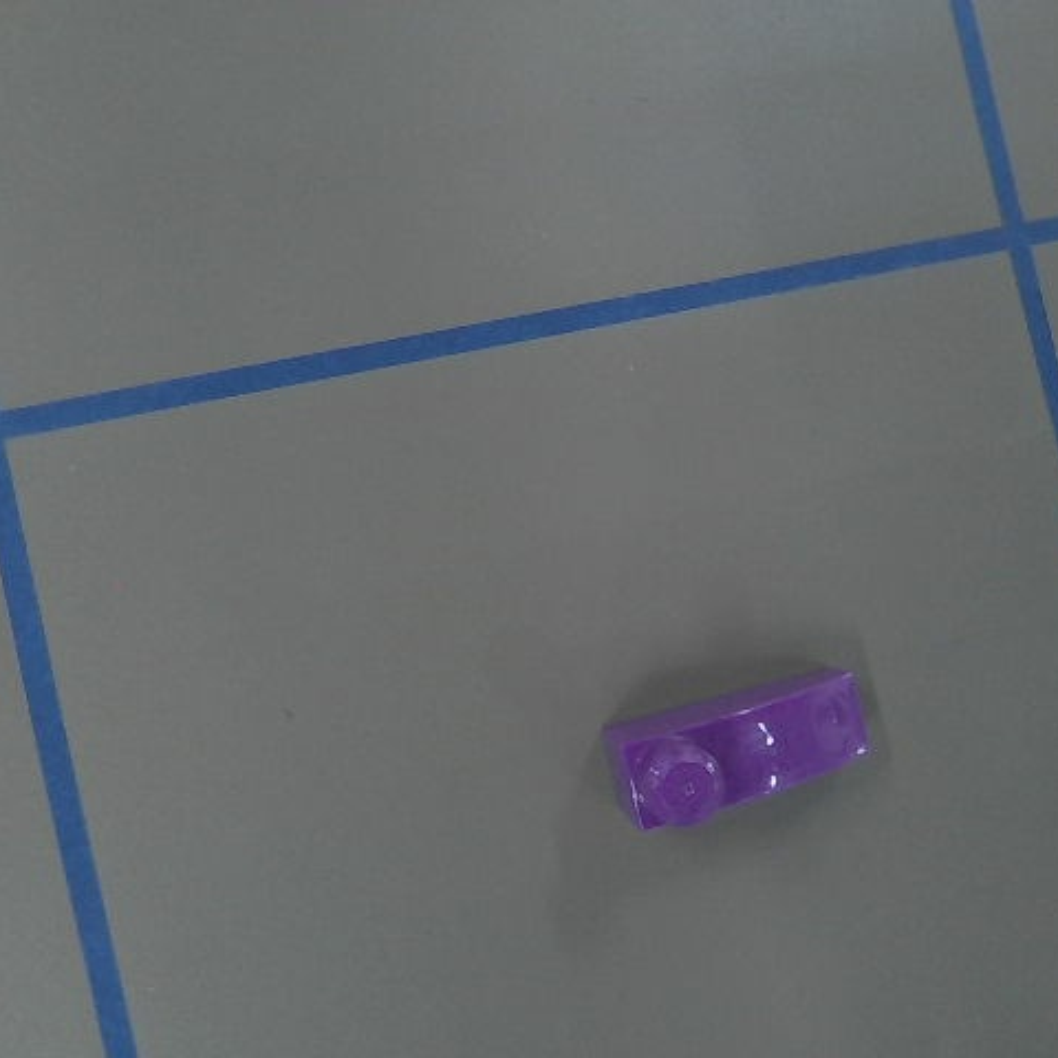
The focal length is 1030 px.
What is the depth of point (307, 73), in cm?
37.7
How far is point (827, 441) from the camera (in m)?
0.401
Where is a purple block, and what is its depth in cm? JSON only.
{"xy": [686, 761], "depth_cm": 32.9}
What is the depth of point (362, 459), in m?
0.373
